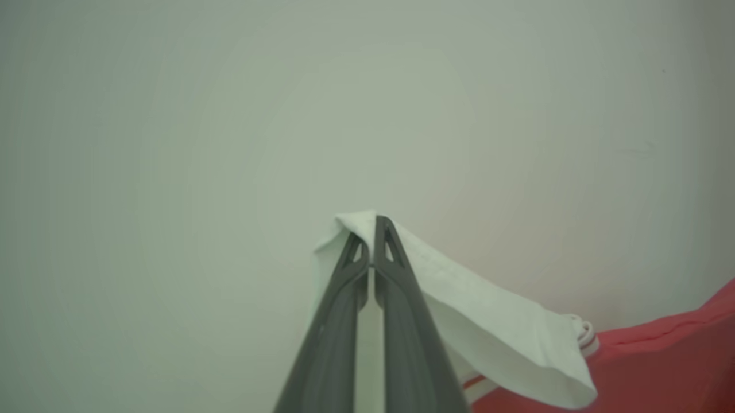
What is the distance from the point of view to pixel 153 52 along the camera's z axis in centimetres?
25.6

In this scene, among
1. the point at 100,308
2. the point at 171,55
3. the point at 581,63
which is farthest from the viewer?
the point at 581,63

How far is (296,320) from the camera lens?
0.239 m

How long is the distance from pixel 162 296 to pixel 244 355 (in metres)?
0.080

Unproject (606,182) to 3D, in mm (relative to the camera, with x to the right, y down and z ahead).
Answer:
(315, -22, 361)

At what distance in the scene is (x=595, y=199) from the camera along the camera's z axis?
13.78 inches

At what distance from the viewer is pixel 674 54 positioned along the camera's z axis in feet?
1.327

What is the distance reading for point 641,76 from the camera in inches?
15.06

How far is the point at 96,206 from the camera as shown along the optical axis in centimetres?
20.8

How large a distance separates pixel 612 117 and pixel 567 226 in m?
0.184

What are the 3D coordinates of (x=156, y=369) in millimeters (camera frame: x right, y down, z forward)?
(-165, 133, 209)

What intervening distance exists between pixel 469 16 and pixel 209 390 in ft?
1.530

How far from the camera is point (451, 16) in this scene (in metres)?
0.328

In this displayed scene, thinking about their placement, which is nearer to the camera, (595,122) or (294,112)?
(294,112)

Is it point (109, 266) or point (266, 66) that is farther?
point (266, 66)

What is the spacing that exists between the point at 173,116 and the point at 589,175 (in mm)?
480

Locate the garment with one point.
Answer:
(494, 333)

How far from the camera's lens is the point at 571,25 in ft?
1.175
